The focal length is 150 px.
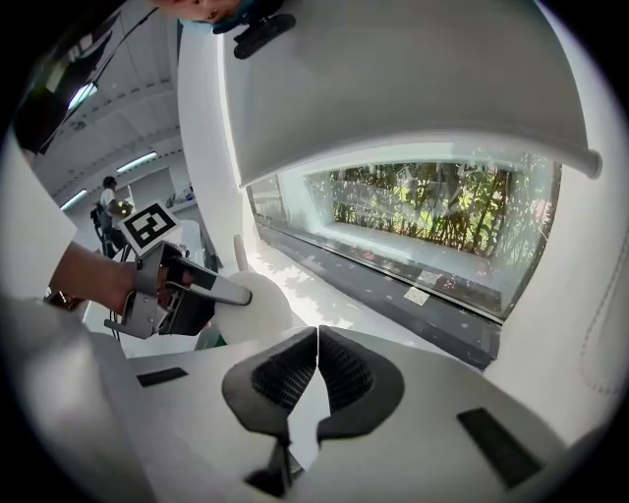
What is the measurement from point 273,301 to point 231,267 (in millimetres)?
538

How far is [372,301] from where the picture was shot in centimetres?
30.2

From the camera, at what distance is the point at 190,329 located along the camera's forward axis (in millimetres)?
164

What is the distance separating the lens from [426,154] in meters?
0.251

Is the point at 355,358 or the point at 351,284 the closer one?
the point at 355,358

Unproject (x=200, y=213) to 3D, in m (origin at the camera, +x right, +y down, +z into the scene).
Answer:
(-0.487, -0.162, 0.527)

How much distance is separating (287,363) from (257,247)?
0.715m

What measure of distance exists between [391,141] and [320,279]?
1.245 ft

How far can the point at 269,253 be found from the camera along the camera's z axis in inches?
26.52

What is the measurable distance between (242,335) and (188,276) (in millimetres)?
102

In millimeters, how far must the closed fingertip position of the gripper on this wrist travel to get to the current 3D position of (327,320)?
229

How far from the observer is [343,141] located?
0.590 ft

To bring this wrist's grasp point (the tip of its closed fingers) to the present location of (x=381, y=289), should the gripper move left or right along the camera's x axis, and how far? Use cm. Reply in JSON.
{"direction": "right", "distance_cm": 14.9}

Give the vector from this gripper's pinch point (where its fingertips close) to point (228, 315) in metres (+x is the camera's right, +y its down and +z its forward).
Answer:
(-0.110, 0.033, 0.067)

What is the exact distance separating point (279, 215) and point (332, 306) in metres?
0.769

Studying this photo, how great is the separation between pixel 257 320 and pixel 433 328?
0.942ft

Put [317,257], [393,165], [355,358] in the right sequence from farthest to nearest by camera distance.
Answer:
[317,257]
[393,165]
[355,358]

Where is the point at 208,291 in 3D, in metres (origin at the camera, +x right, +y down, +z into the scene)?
(-0.129, 0.047, 0.153)

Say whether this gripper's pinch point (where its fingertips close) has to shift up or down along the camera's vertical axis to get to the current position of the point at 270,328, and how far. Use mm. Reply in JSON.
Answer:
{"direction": "down", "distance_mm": 53}

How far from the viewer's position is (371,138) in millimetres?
153

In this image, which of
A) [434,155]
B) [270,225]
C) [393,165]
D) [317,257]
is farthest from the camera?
[270,225]

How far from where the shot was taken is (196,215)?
47.64 inches

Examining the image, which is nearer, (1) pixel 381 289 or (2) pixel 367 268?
(1) pixel 381 289

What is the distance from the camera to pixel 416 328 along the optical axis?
0.230 metres

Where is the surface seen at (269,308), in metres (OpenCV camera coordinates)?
(-0.066, 0.081, 0.198)

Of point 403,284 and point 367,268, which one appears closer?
point 403,284

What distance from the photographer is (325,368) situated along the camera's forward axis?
8.8cm
